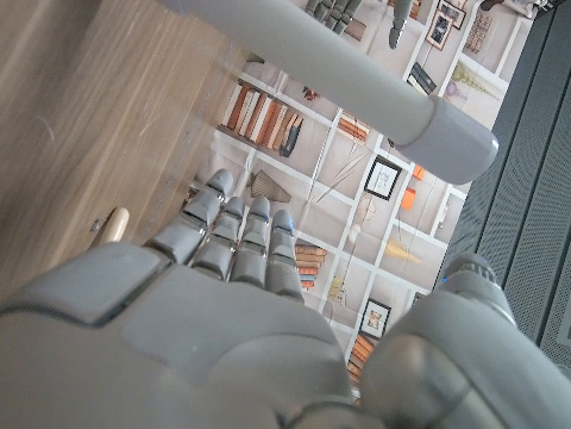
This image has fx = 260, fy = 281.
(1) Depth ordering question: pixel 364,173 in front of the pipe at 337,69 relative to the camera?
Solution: no
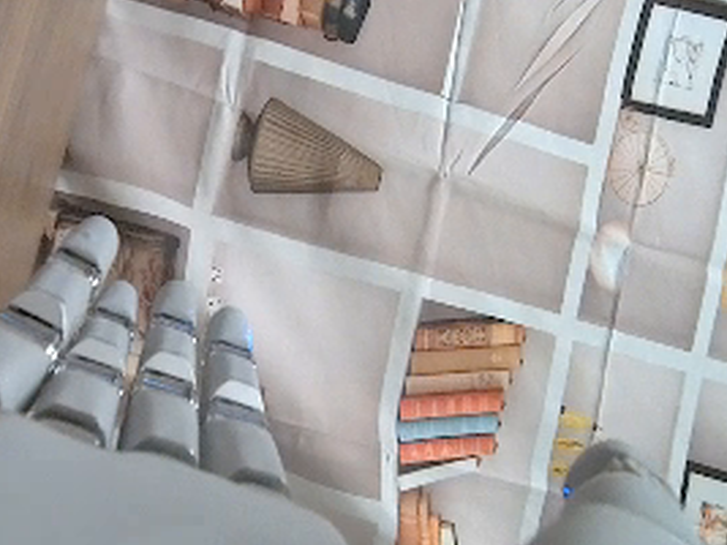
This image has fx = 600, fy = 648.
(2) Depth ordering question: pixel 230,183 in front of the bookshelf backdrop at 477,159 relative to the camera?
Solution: yes
